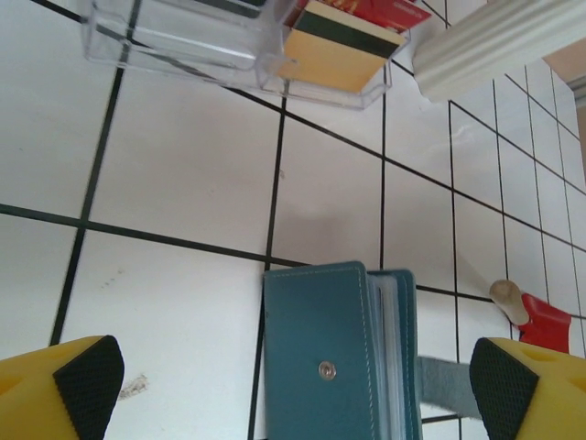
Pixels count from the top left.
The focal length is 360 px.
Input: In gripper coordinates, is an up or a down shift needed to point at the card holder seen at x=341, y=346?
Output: Move down.
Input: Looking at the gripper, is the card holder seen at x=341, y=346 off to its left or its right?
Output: The card holder is positioned to the gripper's right.
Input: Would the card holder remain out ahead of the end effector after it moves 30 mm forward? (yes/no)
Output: yes
